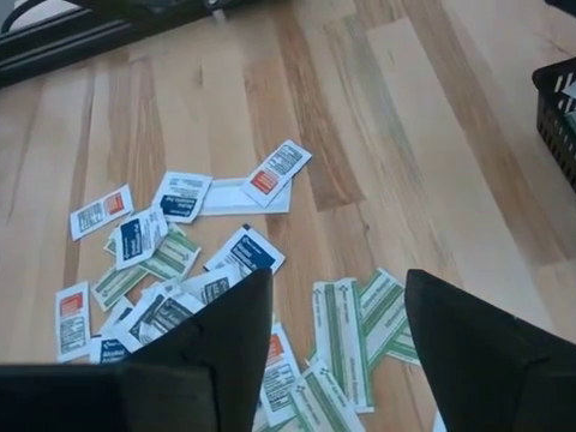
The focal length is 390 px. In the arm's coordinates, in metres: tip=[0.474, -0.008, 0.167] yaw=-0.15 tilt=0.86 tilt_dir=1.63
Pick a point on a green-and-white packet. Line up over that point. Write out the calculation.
Green-and-white packet: pixel (341, 341)
Spot straight below the gripper: (377, 361)
Offset right in the image ≈ -0.023 m
Offset up in the image ≈ 0.014 m
Image right, in the arm's axes = (cos(yaw), sin(yaw)) = (cos(-0.15), sin(-0.15)) = (0.989, -0.149)
Image up, in the arm's axes = (-sin(yaw), cos(yaw)) = (0.149, 0.989)
Move = offset right × image right + offset up × image up = -0.023 × (0.989, -0.149) + 0.014 × (0.149, 0.989) = (-0.021, 0.017) m
New position = tip + move = (0.474, -0.008) + (-0.021, 0.017) = (0.453, 0.009) m
Length of the move = √((-0.021)² + 0.017²) = 0.027 m
Lined up to begin with (within 0.02 m)? 0.027 ≥ 0.02, so no
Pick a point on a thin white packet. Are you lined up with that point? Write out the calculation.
Thin white packet: pixel (263, 185)
Spot straight below the gripper: (377, 361)
Offset right in the image ≈ -0.085 m
Offset up in the image ≈ 0.145 m
Image right, in the arm's axes = (cos(yaw), sin(yaw)) = (cos(-0.15), sin(-0.15)) = (0.989, -0.149)
Image up, in the arm's axes = (-sin(yaw), cos(yaw)) = (0.149, 0.989)
Move = offset right × image right + offset up × image up = -0.085 × (0.989, -0.149) + 0.145 × (0.149, 0.989) = (-0.062, 0.156) m
New position = tip + move = (0.474, -0.008) + (-0.062, 0.156) = (0.412, 0.148) m
Length of the move = √((-0.062)² + 0.156²) = 0.168 m
Lined up (within 0.02 m)? 0.168 ≥ 0.02, so no
